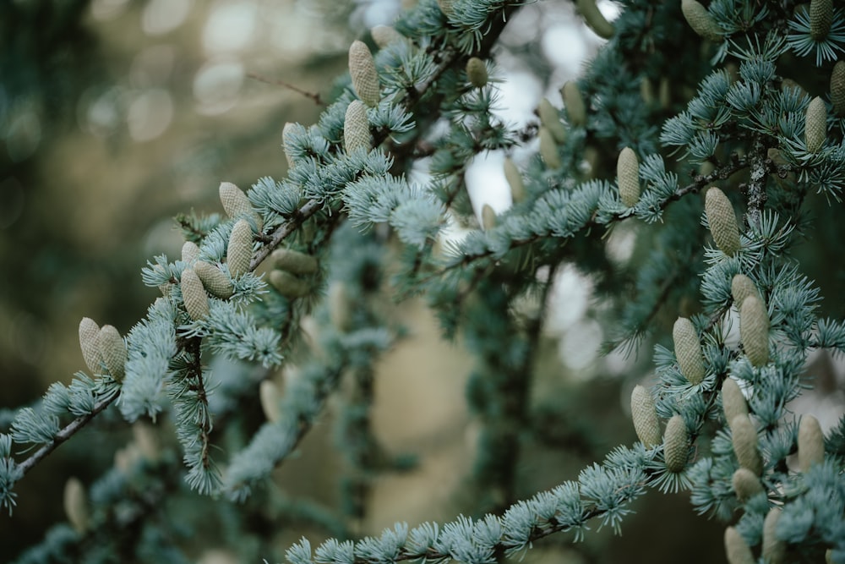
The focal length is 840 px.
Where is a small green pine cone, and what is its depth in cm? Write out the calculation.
Position in the image: (755, 330)
Opposite edges: (750, 296), (758, 365)
Size in the image = √((758 − 750)² + (365 − 296)²) = 69 px
True size ≈ 4.1 cm
Distance = focal length × true size / size in the image = 840 × 4.1 / 69 = 49.9 cm
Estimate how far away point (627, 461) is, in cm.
52.5
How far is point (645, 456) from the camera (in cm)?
51.8
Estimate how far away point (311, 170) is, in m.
0.56
